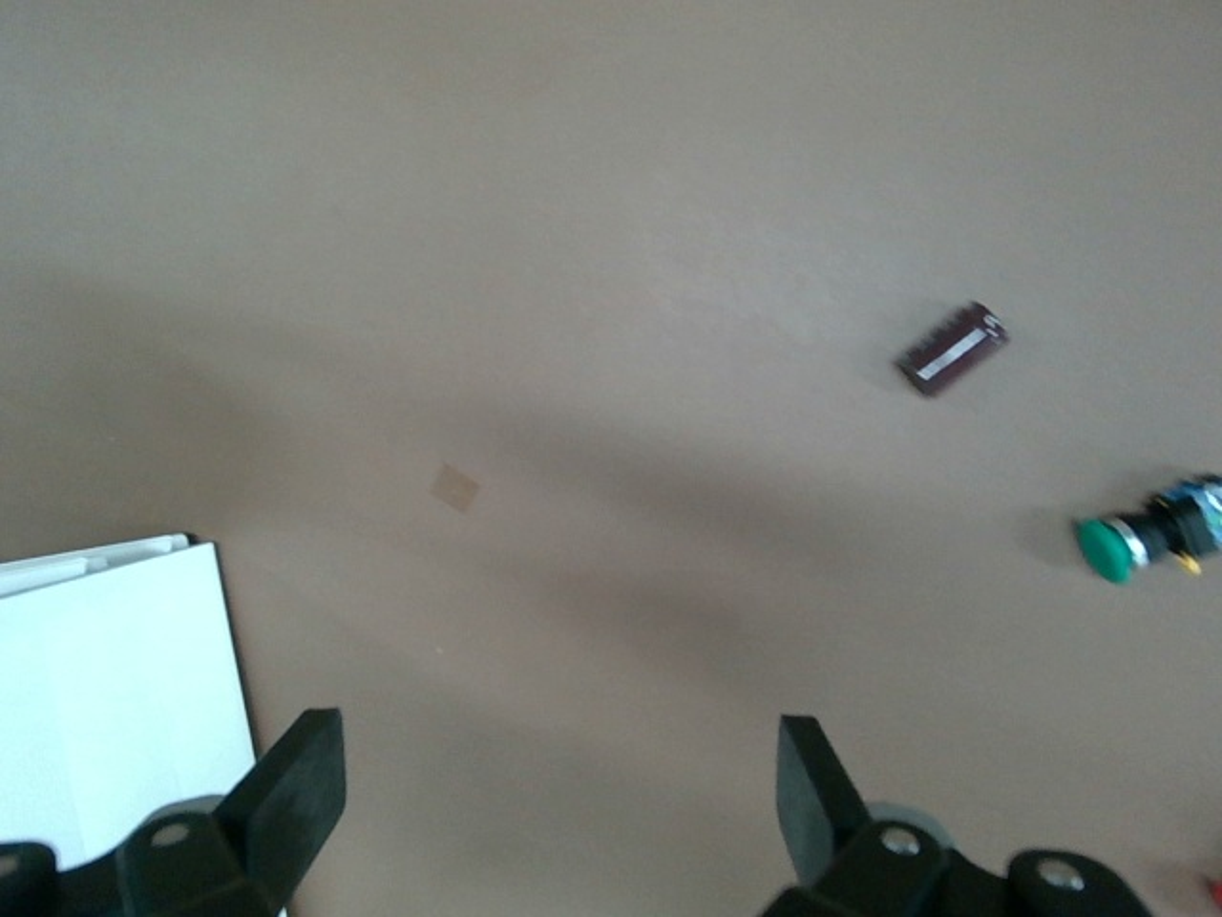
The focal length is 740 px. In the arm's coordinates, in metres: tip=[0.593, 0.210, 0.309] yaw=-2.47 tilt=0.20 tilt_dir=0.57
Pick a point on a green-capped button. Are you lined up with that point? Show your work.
Green-capped button: at (1133, 543)
Going straight down, the gripper lands at: (690, 508)
Offset right in the picture ≈ 0.242 m
Offset up in the picture ≈ -0.010 m
Picture right, in the arm's axes = (cos(yaw), sin(yaw)) = (cos(-2.47), sin(-2.47)) = (-0.783, -0.622)
Picture up, in the arm's axes = (-sin(yaw), cos(yaw)) = (0.622, -0.783)
Move = offset right * picture right + offset up * picture up = 0.242 * (-0.783, -0.622) + (-0.010) * (0.622, -0.783) = (-0.196, -0.143) m
Target = tip + move = (0.593, 0.210) + (-0.196, -0.143) = (0.397, 0.067) m
Distance to move = sqrt((-0.196)^2 + (-0.143)^2) = 0.243 m
Lined up (within 0.02 m)? 0.243 >= 0.02, so no
